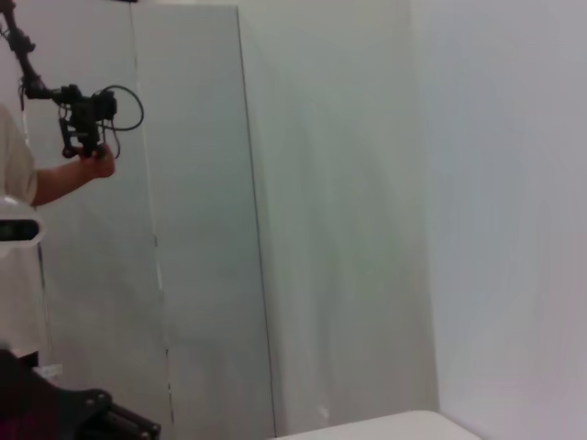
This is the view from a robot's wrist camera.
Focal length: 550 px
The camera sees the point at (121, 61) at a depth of 203.8cm.
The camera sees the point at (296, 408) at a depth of 174.3cm.
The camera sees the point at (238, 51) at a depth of 201.6cm.
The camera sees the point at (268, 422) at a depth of 208.5cm.
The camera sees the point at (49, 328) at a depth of 201.8cm.
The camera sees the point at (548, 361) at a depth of 59.6cm.
